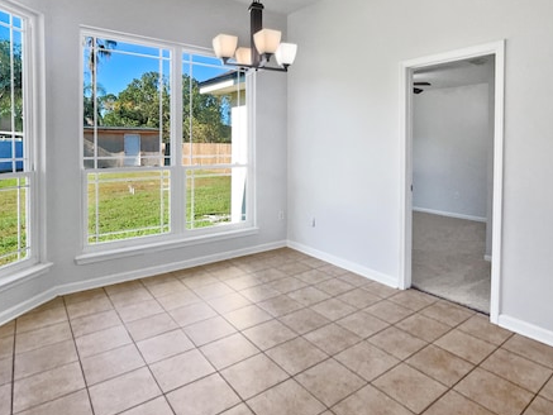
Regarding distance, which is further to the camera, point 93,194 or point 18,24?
point 93,194

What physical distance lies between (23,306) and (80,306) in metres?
0.41

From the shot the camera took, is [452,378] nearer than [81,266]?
Yes

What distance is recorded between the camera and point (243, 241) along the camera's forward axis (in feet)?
15.7

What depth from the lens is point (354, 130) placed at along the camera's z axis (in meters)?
3.98

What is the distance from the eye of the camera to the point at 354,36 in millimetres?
3850

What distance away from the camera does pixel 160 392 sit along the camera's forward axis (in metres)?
2.19

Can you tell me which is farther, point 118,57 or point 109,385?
point 118,57

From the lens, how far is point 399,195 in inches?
140

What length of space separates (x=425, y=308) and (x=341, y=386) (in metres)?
1.37

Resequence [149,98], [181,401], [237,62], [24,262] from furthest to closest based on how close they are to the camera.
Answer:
[149,98]
[24,262]
[237,62]
[181,401]

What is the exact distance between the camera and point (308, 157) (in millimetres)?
4681

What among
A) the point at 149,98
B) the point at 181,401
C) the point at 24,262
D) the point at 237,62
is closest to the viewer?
the point at 181,401

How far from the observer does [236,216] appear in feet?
15.9

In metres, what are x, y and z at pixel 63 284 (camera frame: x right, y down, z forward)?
(-1.95, 0.70, 3.67)

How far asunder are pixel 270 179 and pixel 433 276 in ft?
7.60

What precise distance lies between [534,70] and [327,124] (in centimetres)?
223

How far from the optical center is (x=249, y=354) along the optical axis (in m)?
2.54

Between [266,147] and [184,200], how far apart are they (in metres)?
1.26

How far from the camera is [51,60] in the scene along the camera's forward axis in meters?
3.39

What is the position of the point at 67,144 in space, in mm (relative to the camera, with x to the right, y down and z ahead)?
(-1882, -577, 3560)

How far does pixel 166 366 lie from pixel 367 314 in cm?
158

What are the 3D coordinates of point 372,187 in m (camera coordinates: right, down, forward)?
(1.02, -0.21, 3.84)
